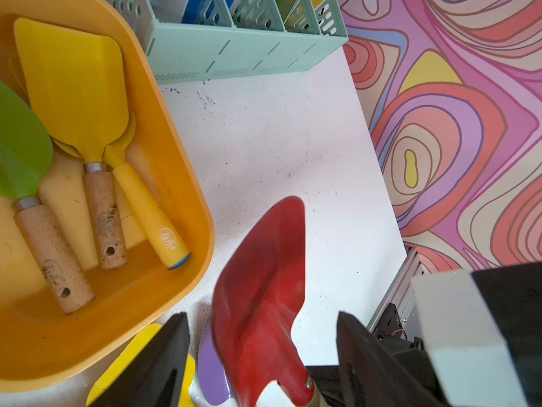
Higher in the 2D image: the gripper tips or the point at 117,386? The gripper tips.
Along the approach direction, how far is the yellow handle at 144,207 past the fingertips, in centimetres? 12.1 cm.
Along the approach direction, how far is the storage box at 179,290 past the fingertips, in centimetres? 7.8 cm.
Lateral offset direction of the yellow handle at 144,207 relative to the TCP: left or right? Left.
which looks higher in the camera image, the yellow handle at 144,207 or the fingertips The yellow handle at 144,207.
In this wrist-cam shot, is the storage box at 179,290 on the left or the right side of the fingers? Left.
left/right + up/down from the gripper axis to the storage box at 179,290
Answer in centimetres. Left 6.8 cm; down 6.6 cm.
